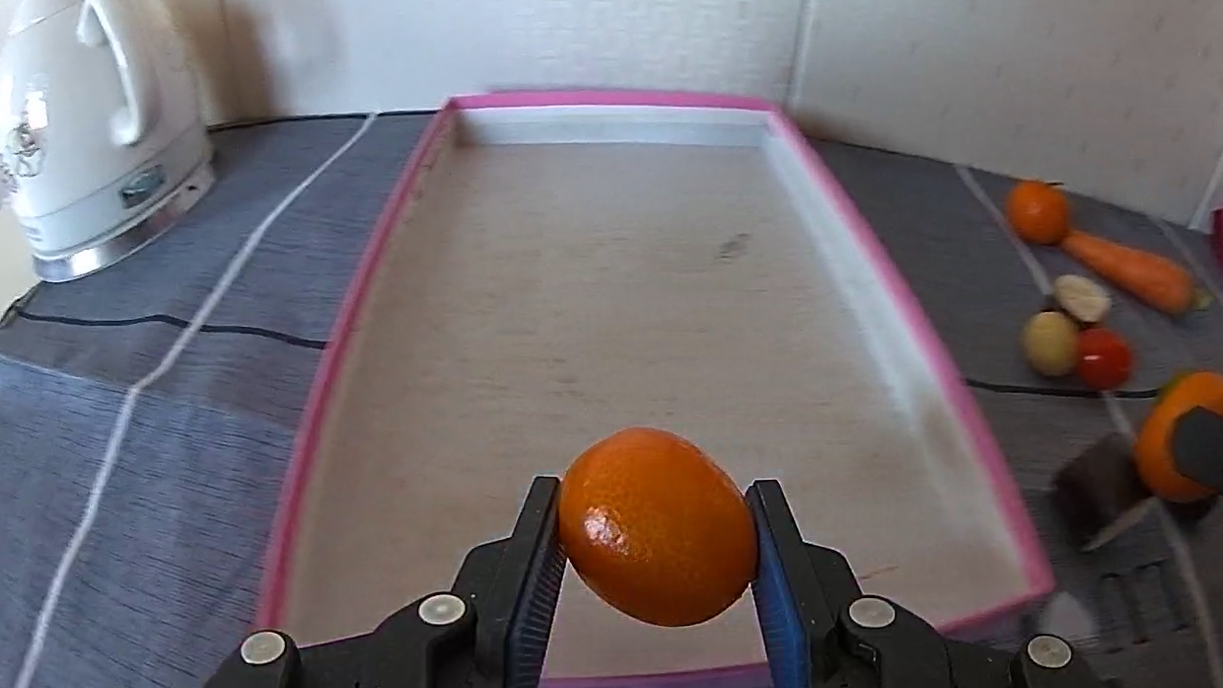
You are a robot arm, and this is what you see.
How much jaw opening does the small orange at (655, 526) require?
=> 0.031 m.
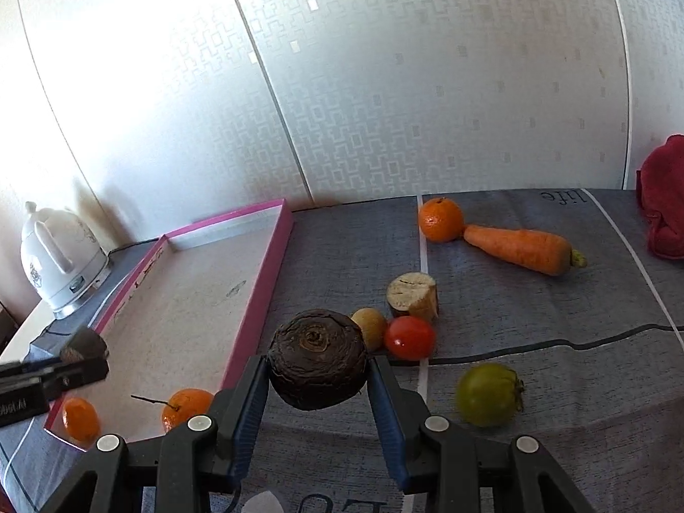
How much jaw opening does the dark round beet require?
=> 0.036 m.
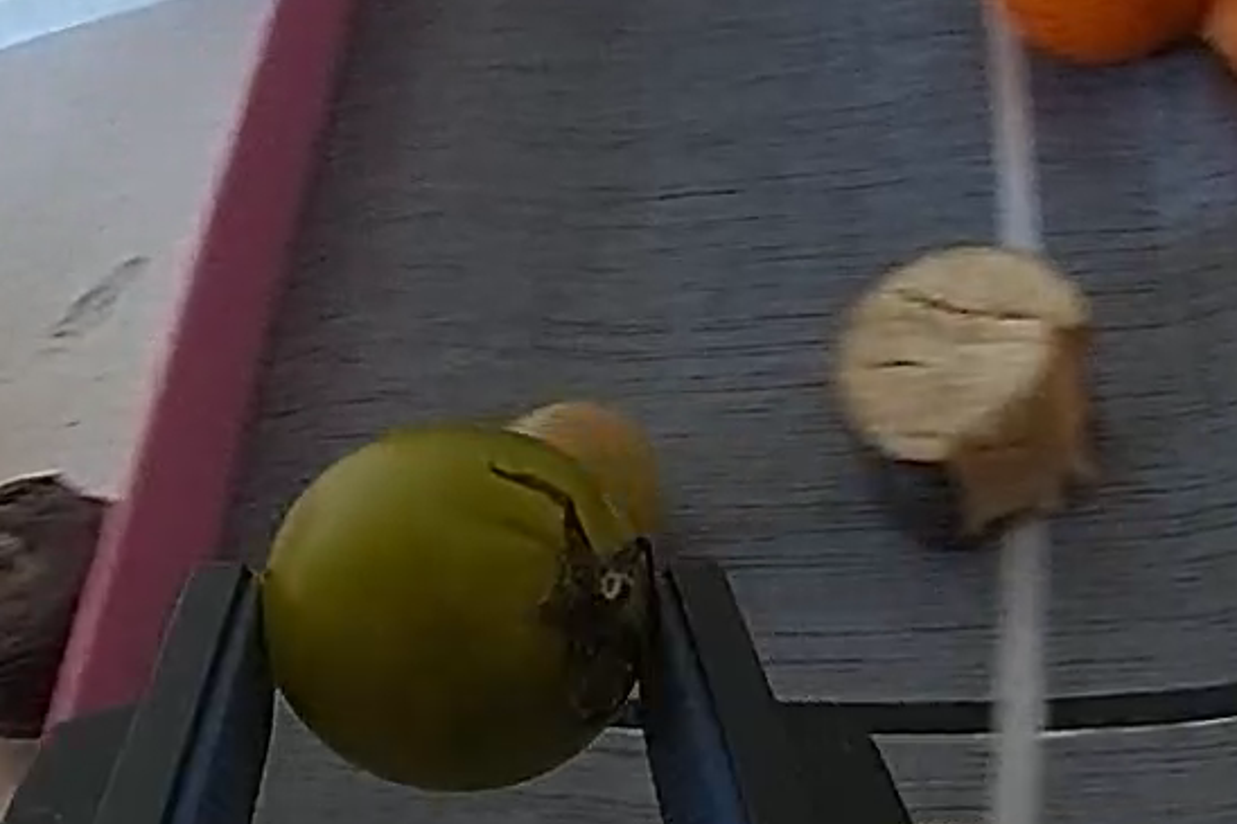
How much jaw opening does the green tomato at (452, 594) require?
=> 0.031 m.
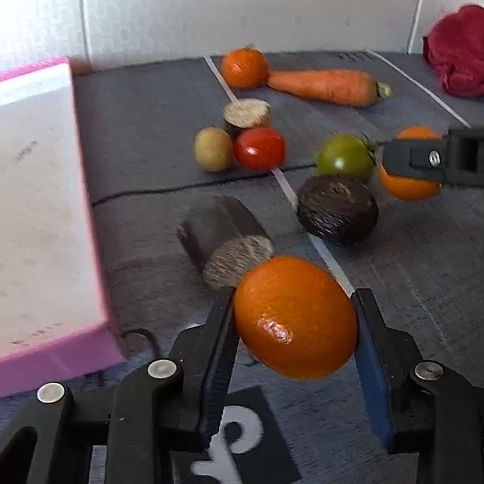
How much jaw opening does the round orange fruit at (294, 314) require?
=> 0.031 m.
